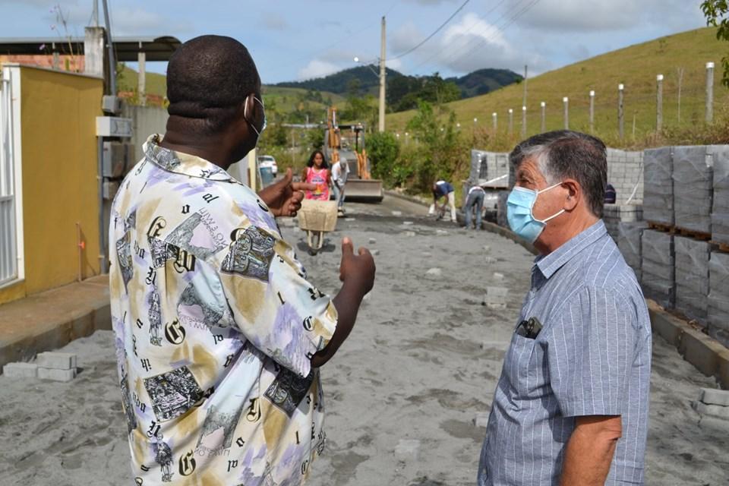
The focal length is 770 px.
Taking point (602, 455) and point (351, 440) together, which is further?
point (351, 440)

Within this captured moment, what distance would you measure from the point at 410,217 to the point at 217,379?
19.8m

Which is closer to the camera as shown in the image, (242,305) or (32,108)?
(242,305)

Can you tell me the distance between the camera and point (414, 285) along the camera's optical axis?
10.9m

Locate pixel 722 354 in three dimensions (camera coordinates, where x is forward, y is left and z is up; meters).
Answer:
(6.46, -2.99, -0.93)

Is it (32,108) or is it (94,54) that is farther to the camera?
(94,54)

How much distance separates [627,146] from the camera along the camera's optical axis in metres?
18.4

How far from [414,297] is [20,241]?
187 inches

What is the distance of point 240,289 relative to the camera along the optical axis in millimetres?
1774

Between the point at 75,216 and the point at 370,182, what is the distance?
17703mm

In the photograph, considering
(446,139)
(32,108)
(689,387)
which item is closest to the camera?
(689,387)

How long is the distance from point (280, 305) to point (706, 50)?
210 ft

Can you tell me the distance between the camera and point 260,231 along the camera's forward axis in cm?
181

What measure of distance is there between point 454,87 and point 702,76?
14329 mm

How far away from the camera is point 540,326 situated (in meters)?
2.11

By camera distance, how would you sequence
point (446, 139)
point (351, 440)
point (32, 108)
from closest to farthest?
point (351, 440), point (32, 108), point (446, 139)

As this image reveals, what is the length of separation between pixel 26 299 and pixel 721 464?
6.61m

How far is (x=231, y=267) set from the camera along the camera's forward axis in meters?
1.78

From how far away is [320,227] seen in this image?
519 inches

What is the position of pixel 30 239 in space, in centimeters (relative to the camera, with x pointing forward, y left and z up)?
(812, 350, 4)

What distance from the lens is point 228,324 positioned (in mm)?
1828

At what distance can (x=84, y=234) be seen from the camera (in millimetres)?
9297

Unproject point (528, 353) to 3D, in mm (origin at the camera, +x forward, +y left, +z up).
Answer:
(2117, -450, -303)
